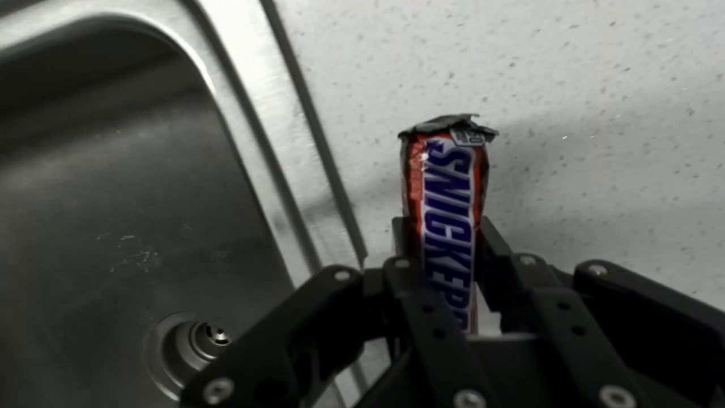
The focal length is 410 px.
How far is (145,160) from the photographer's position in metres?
0.37

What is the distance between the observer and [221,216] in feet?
1.25

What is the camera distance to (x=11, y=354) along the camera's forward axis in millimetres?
429

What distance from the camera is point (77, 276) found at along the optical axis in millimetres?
406

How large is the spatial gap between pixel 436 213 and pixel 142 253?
35.0cm

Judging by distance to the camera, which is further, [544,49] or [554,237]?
[554,237]

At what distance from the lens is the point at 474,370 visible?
76 millimetres

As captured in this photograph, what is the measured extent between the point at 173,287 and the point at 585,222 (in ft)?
1.20

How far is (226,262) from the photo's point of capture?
0.39 metres

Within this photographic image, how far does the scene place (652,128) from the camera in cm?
21.7

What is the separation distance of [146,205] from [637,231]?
386 mm

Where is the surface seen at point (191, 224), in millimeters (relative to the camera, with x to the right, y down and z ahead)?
(-162, 23, 384)

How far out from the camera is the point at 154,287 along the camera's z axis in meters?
0.41

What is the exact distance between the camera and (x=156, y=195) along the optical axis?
14.89 inches

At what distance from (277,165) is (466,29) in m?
0.12

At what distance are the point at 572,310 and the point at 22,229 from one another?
0.48 m

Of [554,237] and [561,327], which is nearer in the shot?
[561,327]

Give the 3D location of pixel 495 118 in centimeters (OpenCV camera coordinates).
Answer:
(6.9, -4.3, 22.0)

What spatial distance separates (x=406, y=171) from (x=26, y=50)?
23.0 cm

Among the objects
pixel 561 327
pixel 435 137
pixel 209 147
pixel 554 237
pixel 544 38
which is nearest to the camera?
pixel 561 327

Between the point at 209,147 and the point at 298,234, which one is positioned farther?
the point at 209,147

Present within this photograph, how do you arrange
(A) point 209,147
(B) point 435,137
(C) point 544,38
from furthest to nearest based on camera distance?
(A) point 209,147, (C) point 544,38, (B) point 435,137

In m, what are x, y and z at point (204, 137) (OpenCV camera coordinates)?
(-0.141, -0.054, 0.360)
